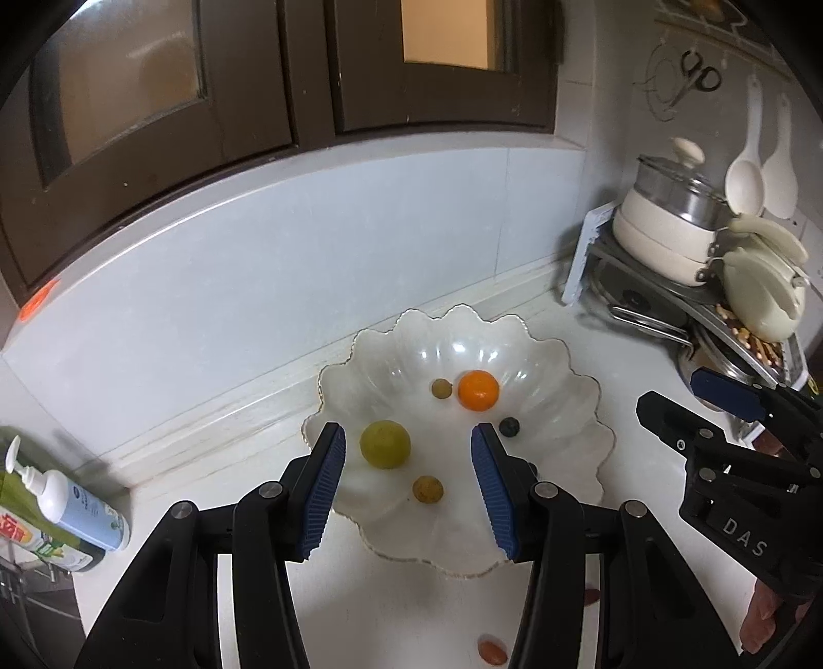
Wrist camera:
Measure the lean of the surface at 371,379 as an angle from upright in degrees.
38 deg.
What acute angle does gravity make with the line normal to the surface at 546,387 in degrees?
46 deg.
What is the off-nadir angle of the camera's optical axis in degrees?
46 deg.
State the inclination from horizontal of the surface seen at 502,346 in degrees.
47 deg.
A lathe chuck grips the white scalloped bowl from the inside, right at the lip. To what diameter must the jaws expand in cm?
26.0 centimeters.
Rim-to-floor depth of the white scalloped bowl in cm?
5.9 centimeters.
